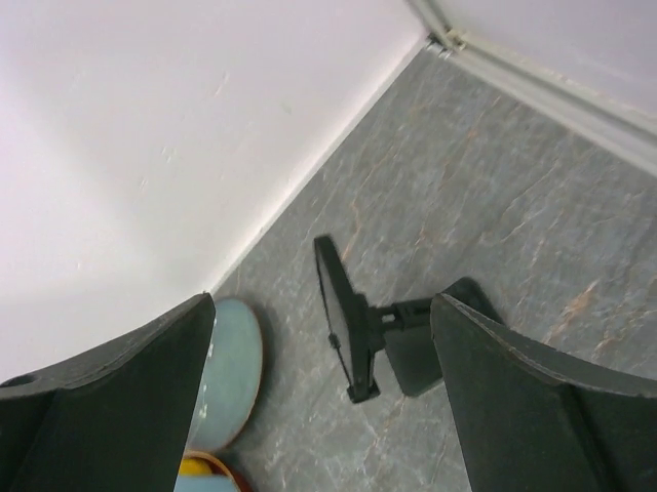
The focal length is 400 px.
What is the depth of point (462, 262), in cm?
39.1
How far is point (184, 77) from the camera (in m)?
0.480
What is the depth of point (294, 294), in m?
0.544
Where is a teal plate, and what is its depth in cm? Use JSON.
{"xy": [231, 376], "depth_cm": 56.4}
